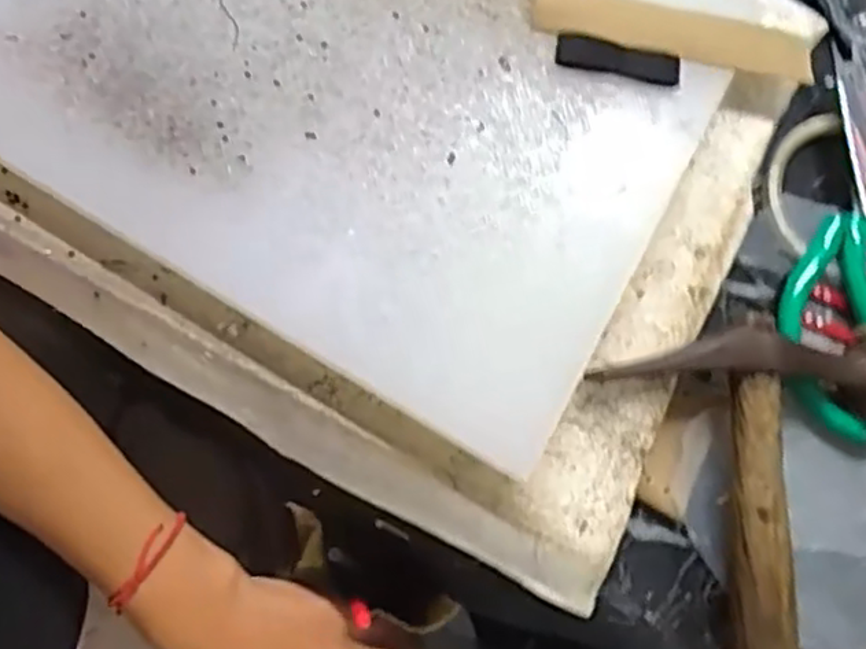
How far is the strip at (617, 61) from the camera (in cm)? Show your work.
Opposite edges: (555, 48), (680, 72)
Real span ≈ 5.9 cm
Span in the image = sqrt((680 - 555)^2 + (72 - 48)^2) = 127 px
Focal length ≈ 790 px
Distance = focal length * real span / span in the image = 790 * 5.9 / 127 = 36.7 cm
